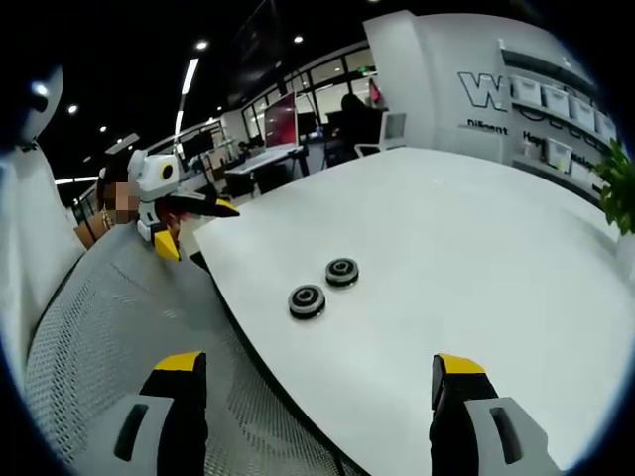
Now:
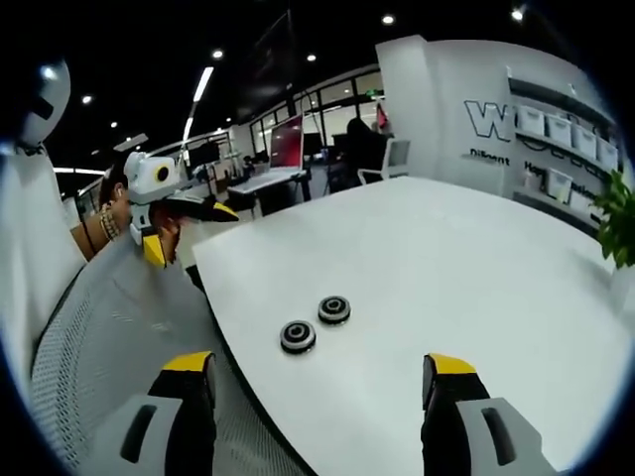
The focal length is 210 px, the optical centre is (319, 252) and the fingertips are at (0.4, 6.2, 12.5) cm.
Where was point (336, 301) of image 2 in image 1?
[344, 263]
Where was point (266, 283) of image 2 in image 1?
[270, 254]
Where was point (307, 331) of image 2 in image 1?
[315, 295]
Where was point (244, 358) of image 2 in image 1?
[252, 332]
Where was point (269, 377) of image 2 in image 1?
[278, 347]
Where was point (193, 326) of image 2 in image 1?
[201, 308]
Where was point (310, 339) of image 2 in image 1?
[319, 302]
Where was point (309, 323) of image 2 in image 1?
[317, 287]
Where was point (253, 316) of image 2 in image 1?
[259, 288]
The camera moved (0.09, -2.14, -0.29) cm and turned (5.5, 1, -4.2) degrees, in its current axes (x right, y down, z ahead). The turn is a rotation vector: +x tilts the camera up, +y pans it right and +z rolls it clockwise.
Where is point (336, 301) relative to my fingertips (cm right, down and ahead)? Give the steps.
Match in image 1: (344, 263)
Lens distortion: too large to triangulate
Depth by eye ≈ 27.0 cm
Right of the camera ≈ 2.2 cm
Down from the camera ≈ 6.5 cm
From the fingertips = (right, down, depth) - fingertips = (2.2, 6.5, 27.0) - (0.4, 6.2, 12.5) = (1.8, 0.3, 14.5) cm
Between the fingers? no
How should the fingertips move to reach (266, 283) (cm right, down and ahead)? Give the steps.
Match in image 1: (270, 254)
Lens distortion: too large to triangulate
Depth by eye ≈ 35.7 cm
Right of the camera ≈ -9.4 cm
Down from the camera ≈ 5.4 cm
From the fingertips = (right, down, depth) - fingertips = (-9.4, 5.4, 35.7) - (0.4, 6.2, 12.5) = (-9.8, -0.8, 23.2) cm
Between the fingers? no
